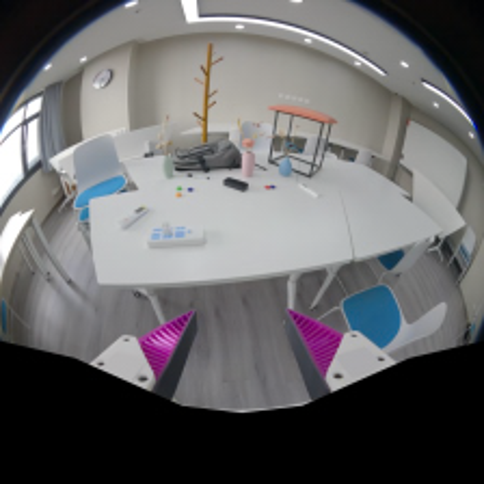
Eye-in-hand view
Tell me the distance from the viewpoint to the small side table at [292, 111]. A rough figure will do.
97 centimeters.
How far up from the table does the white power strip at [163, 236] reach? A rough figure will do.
6 centimeters.
